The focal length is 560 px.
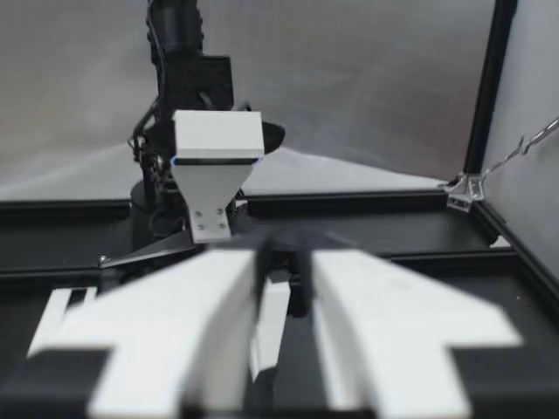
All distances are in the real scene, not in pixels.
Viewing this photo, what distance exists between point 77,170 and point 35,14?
231mm

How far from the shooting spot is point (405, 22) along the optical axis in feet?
2.677

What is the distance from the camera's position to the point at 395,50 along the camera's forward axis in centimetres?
83.8

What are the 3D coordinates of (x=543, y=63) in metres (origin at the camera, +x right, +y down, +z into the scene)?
(0.342, -0.198, 0.712)

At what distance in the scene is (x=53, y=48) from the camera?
780 mm

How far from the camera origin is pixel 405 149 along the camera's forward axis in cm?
91.2

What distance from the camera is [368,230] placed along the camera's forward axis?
2.473ft

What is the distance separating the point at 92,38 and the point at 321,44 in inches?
13.25

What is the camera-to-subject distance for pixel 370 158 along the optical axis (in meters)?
0.928

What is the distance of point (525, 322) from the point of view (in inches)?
23.90

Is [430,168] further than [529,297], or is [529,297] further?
[430,168]

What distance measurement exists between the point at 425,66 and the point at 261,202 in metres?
0.327

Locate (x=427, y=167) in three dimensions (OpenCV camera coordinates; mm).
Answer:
(249, -84, 920)

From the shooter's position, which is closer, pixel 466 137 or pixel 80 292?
pixel 80 292

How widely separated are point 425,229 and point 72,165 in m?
0.541

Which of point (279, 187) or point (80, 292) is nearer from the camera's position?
point (80, 292)

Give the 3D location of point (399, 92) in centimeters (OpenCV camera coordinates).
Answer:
(19.1, -19.5, 86.9)

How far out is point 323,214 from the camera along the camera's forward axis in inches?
31.37

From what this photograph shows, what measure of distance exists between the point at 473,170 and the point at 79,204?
0.602m

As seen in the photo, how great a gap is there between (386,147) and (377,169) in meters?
0.038

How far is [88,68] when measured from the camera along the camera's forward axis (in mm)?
809
